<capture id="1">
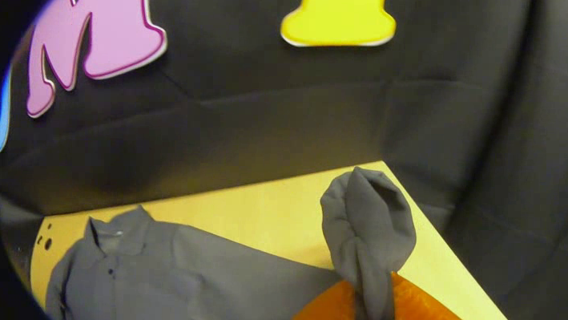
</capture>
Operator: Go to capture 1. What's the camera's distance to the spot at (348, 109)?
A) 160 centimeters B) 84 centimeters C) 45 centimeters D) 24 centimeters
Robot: C
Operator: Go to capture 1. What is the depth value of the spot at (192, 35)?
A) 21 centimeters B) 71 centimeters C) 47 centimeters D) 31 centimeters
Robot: D
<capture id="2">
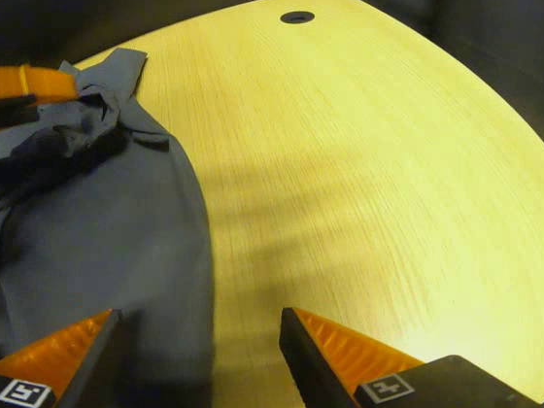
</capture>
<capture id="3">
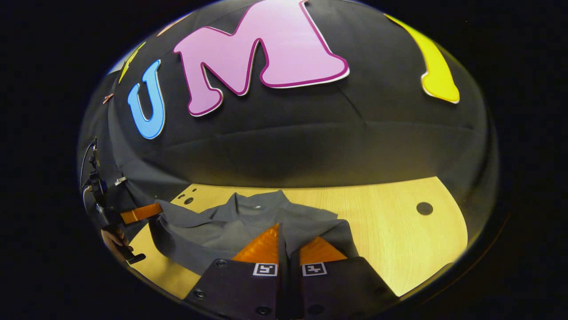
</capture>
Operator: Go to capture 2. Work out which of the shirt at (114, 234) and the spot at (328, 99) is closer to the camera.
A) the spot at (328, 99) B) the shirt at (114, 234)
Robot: B
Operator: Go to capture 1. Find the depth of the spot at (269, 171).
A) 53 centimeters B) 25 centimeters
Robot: A
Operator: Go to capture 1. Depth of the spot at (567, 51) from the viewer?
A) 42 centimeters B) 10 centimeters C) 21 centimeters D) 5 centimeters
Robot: C
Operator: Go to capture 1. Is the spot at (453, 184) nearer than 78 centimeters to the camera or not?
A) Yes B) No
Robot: A
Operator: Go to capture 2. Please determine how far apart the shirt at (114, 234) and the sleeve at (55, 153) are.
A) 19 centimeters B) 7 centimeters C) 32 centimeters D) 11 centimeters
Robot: D
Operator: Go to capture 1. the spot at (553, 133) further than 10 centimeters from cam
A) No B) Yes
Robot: B
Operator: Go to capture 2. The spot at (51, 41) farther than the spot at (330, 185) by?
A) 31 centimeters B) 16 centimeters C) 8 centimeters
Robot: B
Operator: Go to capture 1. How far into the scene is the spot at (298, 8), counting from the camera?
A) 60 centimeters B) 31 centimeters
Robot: B
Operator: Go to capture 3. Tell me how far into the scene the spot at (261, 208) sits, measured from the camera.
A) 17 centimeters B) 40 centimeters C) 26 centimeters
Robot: B
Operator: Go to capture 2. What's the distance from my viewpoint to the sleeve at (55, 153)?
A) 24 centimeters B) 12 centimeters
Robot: A
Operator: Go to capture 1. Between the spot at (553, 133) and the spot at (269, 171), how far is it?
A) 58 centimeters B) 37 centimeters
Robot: A
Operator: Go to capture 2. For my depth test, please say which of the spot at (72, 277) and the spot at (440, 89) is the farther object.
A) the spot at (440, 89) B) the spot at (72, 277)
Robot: A
